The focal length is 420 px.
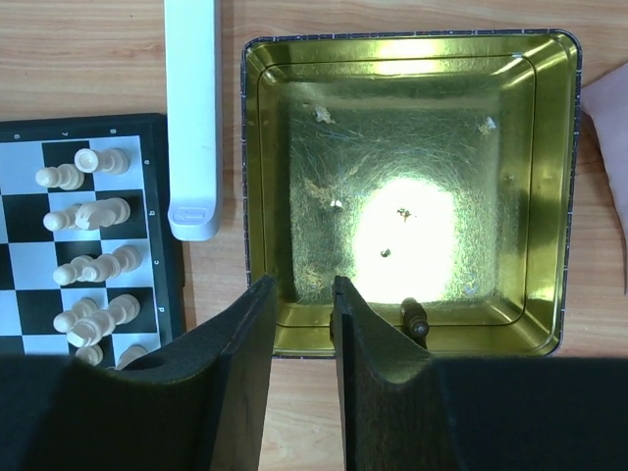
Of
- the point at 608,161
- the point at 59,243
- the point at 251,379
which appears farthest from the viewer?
the point at 59,243

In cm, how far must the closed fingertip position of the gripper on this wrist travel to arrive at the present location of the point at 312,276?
12.9

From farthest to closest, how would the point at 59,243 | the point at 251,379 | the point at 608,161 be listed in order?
the point at 59,243 → the point at 608,161 → the point at 251,379

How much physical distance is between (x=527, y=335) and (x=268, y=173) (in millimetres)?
183

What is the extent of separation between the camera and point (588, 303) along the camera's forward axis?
272mm

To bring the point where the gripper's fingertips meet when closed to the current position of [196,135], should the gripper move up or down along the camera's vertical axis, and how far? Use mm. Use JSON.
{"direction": "up", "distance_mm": 78}

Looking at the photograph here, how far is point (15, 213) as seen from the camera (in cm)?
27.3

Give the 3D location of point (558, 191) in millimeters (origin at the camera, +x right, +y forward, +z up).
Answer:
(131, 222, 23)

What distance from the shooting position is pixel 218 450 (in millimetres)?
68

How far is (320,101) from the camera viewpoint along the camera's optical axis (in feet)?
0.853

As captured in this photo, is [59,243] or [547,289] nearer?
[547,289]

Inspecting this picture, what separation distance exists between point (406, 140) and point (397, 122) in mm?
13

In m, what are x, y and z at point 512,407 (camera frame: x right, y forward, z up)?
(0.015, 0.031, -0.013)

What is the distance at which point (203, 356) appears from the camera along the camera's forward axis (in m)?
0.079

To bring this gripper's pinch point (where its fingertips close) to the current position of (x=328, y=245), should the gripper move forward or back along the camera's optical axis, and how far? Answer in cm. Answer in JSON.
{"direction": "forward", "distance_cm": 12.5}

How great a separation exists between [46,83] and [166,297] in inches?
6.31

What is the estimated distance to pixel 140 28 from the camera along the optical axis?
0.872 feet

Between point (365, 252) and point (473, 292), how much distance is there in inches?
2.96

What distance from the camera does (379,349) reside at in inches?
3.23

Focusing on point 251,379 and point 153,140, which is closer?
point 251,379

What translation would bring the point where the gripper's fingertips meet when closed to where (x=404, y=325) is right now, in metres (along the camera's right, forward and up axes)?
(0.061, 0.116, -0.038)

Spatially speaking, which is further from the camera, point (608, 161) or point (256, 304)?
point (608, 161)

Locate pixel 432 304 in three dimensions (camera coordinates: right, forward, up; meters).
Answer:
(0.078, 0.276, -0.045)

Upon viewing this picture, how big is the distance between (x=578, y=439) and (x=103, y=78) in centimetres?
31.0

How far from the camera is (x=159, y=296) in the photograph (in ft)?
0.900

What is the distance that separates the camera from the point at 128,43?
268 mm

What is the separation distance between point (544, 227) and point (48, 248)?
0.307 m
